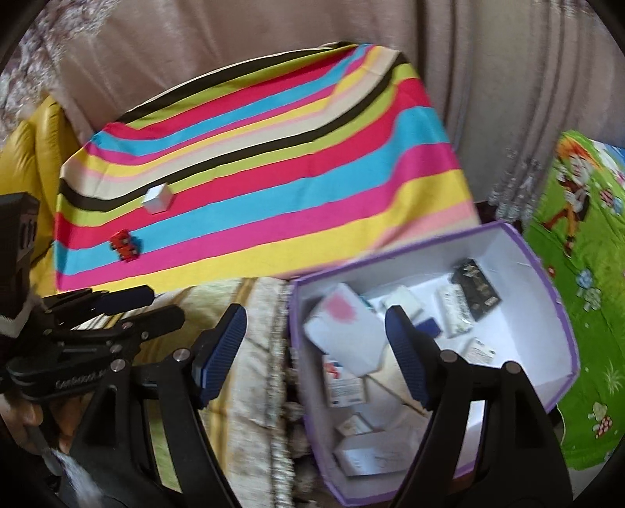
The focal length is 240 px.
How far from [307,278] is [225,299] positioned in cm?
8.6

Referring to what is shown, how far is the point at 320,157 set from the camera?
379 mm

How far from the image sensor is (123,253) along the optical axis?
296 millimetres

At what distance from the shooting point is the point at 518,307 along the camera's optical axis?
24.6 cm

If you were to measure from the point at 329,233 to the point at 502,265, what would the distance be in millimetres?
262

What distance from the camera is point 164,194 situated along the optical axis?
35.5 centimetres

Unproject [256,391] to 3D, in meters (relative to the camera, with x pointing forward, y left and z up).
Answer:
(0.146, 0.043, -0.107)

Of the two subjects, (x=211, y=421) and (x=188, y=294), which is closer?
(x=211, y=421)

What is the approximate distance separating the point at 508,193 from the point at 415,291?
85.2 cm

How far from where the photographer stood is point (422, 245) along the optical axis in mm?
256

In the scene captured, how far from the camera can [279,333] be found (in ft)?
0.670

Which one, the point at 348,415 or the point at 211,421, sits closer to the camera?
the point at 211,421

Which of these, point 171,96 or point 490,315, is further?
point 171,96

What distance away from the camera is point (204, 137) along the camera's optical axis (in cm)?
52.5

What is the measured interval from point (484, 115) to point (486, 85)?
0.115 meters

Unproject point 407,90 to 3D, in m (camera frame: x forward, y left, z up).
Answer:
(0.295, -0.139, 0.235)

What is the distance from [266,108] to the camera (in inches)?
21.42

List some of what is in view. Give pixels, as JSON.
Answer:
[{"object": "purple box", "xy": [563, 312]}]
